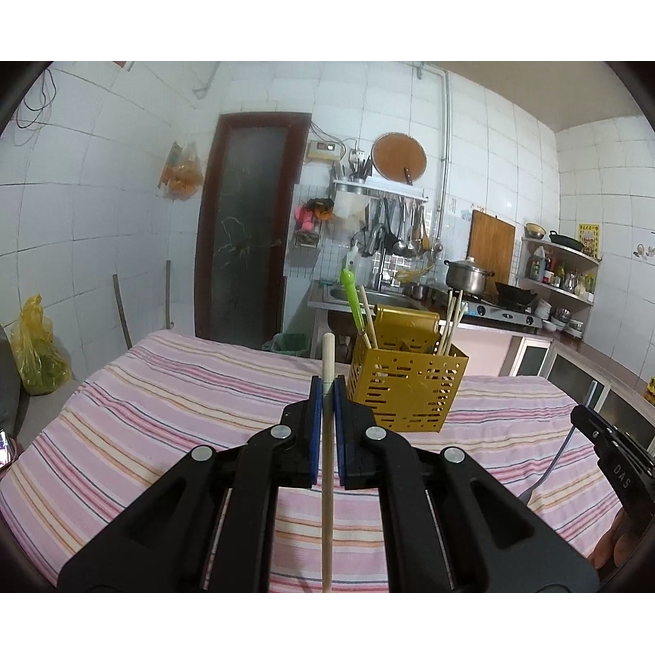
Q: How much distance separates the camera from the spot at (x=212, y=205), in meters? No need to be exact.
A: 1.4 m
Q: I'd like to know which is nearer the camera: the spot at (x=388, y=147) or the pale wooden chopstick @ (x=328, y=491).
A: the pale wooden chopstick @ (x=328, y=491)
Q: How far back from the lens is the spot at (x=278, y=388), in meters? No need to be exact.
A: 0.4 m
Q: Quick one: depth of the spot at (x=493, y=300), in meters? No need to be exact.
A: 1.4 m
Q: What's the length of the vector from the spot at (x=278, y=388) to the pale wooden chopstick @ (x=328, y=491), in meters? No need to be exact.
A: 0.3 m
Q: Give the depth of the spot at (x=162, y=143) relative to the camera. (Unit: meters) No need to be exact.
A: 1.0 m
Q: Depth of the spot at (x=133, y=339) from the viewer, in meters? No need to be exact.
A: 1.2 m
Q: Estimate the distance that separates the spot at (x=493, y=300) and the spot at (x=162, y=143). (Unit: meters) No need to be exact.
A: 2.4 m
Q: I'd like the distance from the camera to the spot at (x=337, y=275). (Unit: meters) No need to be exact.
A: 1.6 m
